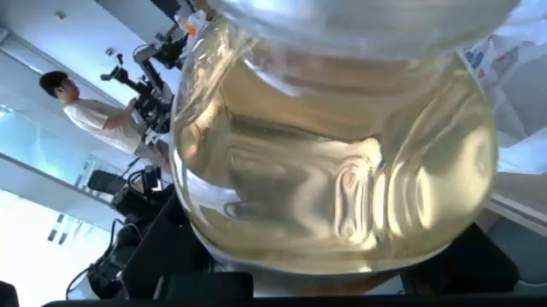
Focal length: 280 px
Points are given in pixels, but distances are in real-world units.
Q: distance between the spot at column 498, row 47 and the spot at column 532, row 200? A rough figure will do. Tell me briefly.
Answer:
They're about 290 millimetres apart.
Which is further off, the spot at column 538, row 250 or the spot at column 532, row 200? Tell me briefly.
Answer:
The spot at column 538, row 250 is the farther one.
The spot at column 498, row 47 is how far from the camera? A rough figure will do. Tell me briefly.
Answer:
The spot at column 498, row 47 sits about 518 millimetres away.
What is the distance between the camera and the spot at column 543, row 114? A rough figure will do. Tell me briefly.
Answer:
Estimated at 477 millimetres.
Need to know how much deeper the spot at column 516, row 133 is than the spot at column 532, row 166. A rough figure will do. Tell me briefly.
Answer:
Around 103 millimetres, I think.
depth from camera for the spot at column 529, row 30
A rough figure will do. Tell me briefly.
Answer:
Maybe 485 millimetres.
